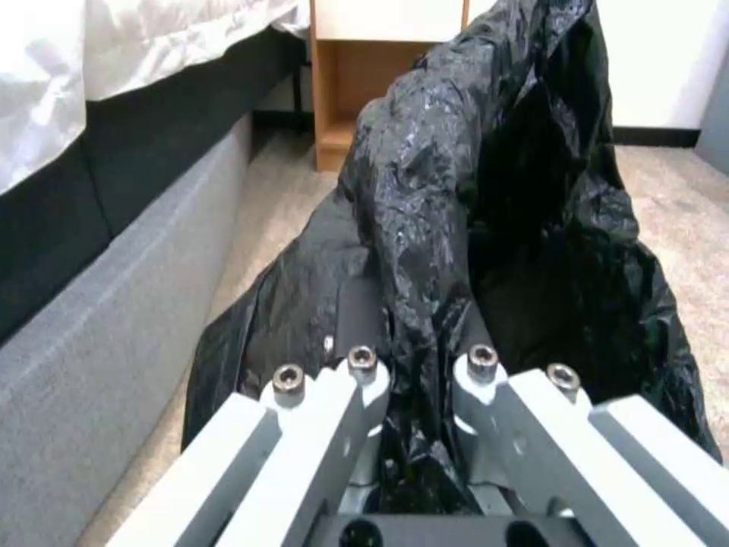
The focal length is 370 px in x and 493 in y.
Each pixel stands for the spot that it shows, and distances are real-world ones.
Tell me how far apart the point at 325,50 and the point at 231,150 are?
1.371 ft

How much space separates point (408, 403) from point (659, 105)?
4.961 feet

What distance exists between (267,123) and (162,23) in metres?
1.006

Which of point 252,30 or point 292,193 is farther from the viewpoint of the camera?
point 292,193

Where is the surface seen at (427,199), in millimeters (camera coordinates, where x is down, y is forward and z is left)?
(-17, 116, -20)

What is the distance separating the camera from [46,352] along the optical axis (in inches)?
12.45

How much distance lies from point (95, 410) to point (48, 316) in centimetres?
8.2

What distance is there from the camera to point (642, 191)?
1000 mm

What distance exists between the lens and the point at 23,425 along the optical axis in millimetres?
298

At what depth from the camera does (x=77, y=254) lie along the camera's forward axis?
1.240 feet

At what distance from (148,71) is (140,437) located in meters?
0.320

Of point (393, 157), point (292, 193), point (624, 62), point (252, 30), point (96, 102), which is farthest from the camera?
point (624, 62)

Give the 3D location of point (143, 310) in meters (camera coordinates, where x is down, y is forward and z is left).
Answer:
(0.034, 0.436, 0.259)

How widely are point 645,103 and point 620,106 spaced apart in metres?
0.076

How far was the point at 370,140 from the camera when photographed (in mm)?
134

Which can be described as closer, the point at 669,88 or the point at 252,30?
the point at 252,30

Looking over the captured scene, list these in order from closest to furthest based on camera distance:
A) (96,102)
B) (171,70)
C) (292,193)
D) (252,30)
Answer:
(96,102), (171,70), (252,30), (292,193)

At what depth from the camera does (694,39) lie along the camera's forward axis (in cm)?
110.6

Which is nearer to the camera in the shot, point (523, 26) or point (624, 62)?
point (523, 26)

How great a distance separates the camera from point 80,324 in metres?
0.347

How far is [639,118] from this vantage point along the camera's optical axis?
121.2cm

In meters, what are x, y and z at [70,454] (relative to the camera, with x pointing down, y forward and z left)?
(0.128, 0.342, 0.273)

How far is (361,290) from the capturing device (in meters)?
0.117
